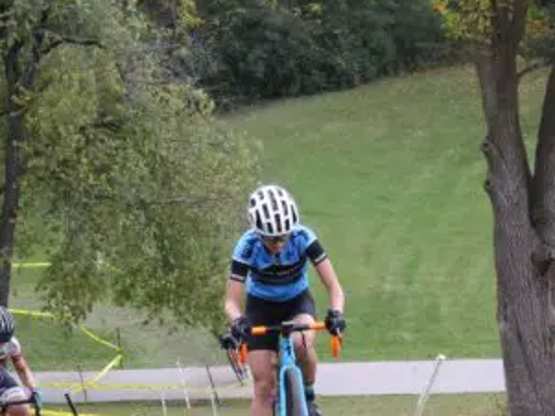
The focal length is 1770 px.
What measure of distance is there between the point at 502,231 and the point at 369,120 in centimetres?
5035

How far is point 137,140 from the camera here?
37042 millimetres

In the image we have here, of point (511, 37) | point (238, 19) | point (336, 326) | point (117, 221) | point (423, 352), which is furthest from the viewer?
point (238, 19)

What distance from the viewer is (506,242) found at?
2163cm

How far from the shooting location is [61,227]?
36266 millimetres

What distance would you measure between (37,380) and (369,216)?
21.1 m

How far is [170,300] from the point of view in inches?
1446

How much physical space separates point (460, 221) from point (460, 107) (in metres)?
13.2

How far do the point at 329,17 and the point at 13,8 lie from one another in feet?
129

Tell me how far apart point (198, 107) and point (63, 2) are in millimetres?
6800

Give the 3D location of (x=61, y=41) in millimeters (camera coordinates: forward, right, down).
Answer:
(34463, -4187, -3235)

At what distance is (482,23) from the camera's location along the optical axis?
21.2 m

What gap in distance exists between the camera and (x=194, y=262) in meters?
36.4

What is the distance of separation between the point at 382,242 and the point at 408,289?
19.1 ft

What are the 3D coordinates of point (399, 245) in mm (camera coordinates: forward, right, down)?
(57497, 3964, 1232)

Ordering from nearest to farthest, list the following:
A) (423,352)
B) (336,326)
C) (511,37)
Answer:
(336,326) < (511,37) < (423,352)

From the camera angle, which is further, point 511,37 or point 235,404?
point 235,404

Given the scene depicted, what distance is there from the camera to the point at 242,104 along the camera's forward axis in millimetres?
74046

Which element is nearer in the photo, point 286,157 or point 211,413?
point 211,413

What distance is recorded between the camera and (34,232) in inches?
1537

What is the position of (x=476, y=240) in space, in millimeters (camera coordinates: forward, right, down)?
(57671, 6508, 1055)

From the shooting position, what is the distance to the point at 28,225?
39.4 metres
